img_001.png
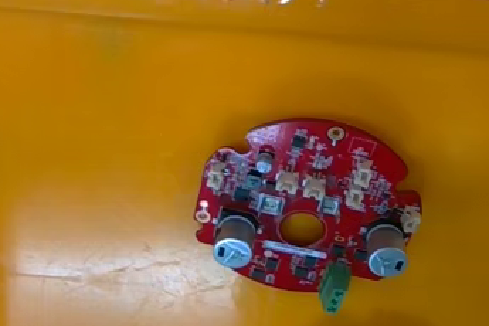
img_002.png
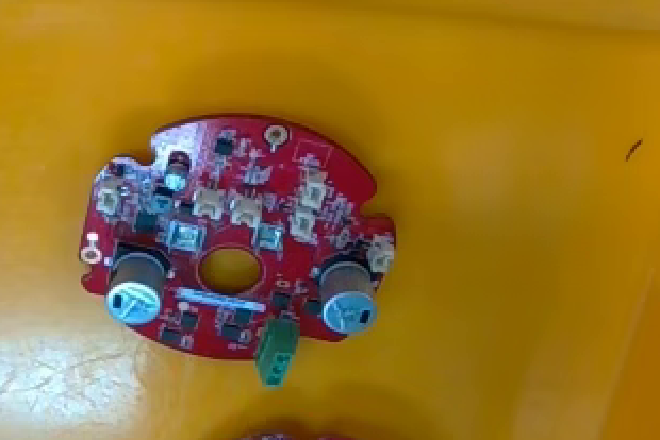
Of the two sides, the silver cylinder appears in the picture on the left.
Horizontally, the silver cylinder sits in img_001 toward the right.
